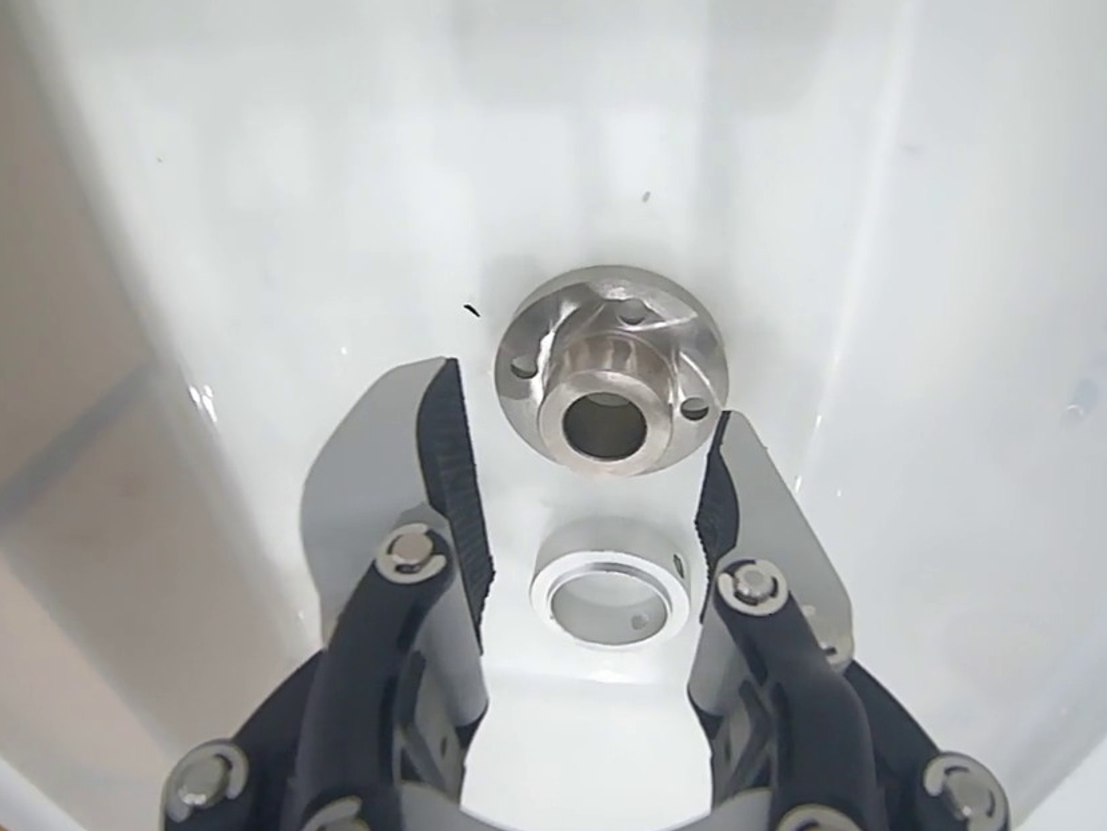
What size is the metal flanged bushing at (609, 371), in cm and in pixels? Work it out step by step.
Physical span ≈ 5.4 cm
Endpoints: (495, 371), (726, 371)
Span in the image = 726 - 495 = 231 px
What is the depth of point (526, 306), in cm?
14.6
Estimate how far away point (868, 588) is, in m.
0.20
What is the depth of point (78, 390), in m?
0.15
